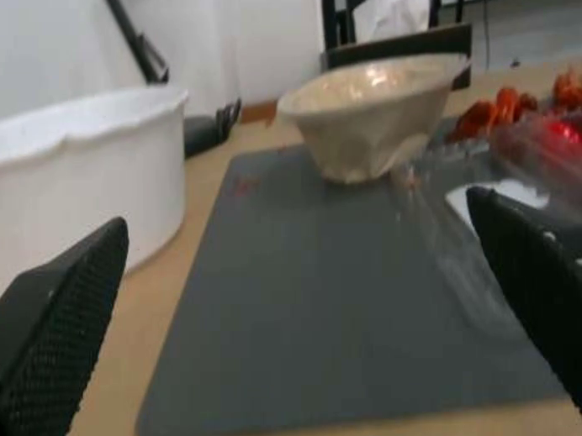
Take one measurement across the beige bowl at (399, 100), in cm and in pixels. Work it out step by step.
Physical size ~ 16.6 cm
Endpoints: (309, 147), (468, 65)
Size in pixels = sqrt((468 - 309)**2 + (147 - 65)**2) = 179 px
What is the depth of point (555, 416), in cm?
15.8
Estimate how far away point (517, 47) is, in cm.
261.7
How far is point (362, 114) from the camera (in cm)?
33.8
